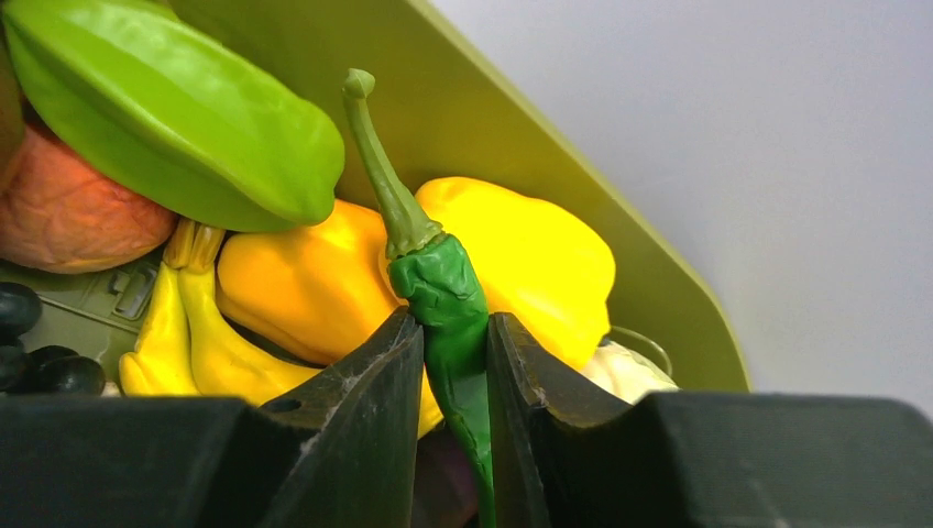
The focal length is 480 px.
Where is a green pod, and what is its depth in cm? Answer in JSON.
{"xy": [183, 121], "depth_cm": 12.7}
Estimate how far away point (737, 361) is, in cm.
26.6
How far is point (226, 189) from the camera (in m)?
0.146
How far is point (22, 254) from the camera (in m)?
0.149
